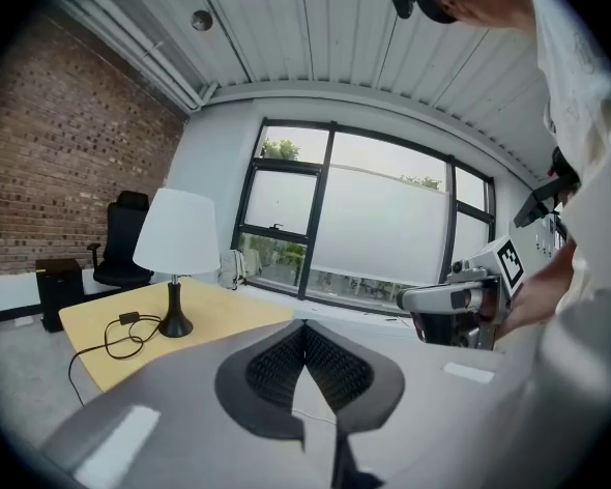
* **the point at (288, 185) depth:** 178.0 cm
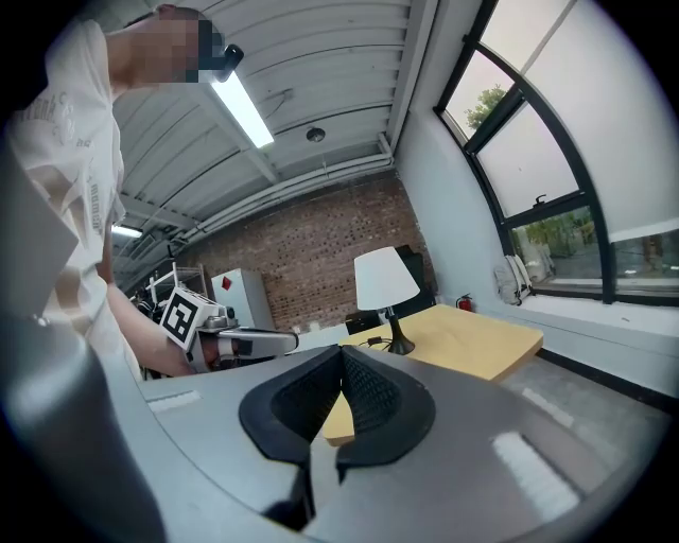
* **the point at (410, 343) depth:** 50.9 cm
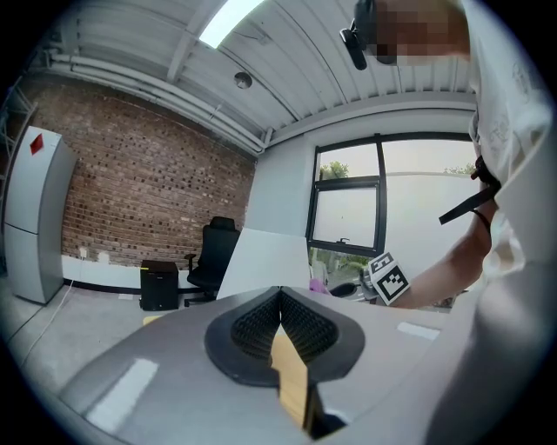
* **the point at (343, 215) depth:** 156.1 cm
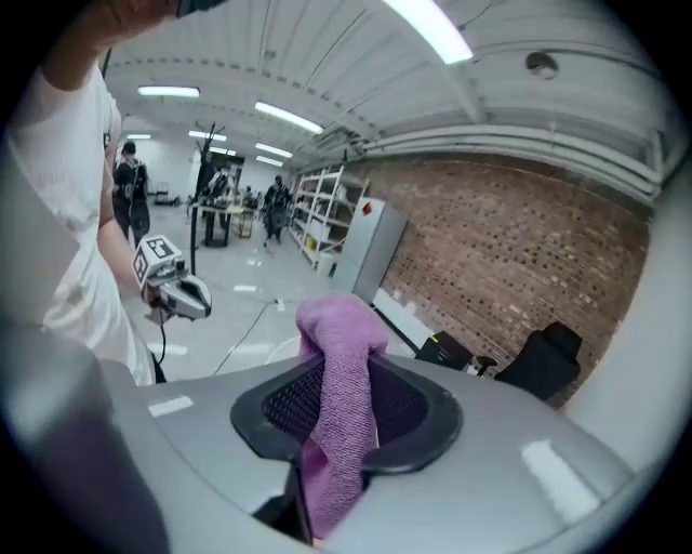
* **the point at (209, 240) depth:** 268.0 cm
